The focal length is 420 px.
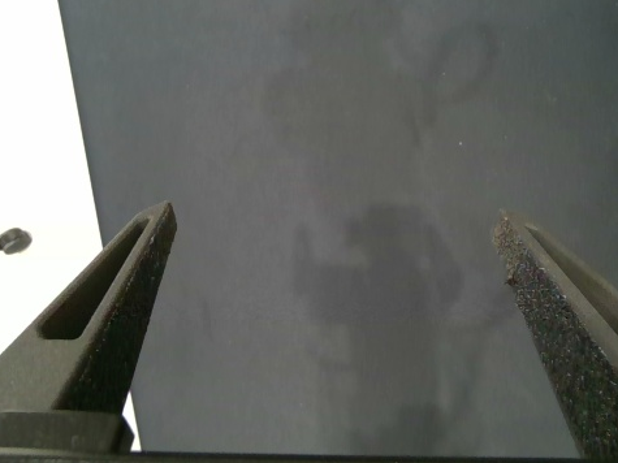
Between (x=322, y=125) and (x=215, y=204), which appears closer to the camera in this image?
(x=322, y=125)

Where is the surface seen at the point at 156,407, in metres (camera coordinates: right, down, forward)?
(-0.143, 0.166, 0.392)

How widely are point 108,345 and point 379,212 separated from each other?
277 mm

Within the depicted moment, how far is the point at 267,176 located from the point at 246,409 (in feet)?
0.681

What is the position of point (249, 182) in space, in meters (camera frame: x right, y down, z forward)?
(-0.050, -0.041, 0.353)

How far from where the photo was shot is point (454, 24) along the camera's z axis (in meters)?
0.313

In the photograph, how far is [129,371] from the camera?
8.9cm

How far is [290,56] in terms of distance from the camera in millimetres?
337

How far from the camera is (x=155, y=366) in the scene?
1.274 ft

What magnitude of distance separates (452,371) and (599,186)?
6.90 inches

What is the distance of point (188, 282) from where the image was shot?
0.373 meters

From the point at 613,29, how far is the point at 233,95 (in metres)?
0.280

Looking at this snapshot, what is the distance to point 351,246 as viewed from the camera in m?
0.344

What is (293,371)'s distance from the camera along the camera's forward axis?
364mm

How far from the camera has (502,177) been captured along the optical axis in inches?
12.50

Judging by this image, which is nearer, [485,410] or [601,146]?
[601,146]

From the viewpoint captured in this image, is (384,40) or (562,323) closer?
(562,323)

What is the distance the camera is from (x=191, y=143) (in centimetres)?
35.8

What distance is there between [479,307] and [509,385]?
0.066 m

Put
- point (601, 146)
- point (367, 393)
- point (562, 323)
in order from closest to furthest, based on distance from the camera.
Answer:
point (562, 323), point (601, 146), point (367, 393)

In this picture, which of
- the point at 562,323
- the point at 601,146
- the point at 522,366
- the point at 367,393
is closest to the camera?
the point at 562,323

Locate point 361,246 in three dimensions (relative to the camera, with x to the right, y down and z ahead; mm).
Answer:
(42, 12, 342)

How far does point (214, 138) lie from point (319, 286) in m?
0.153
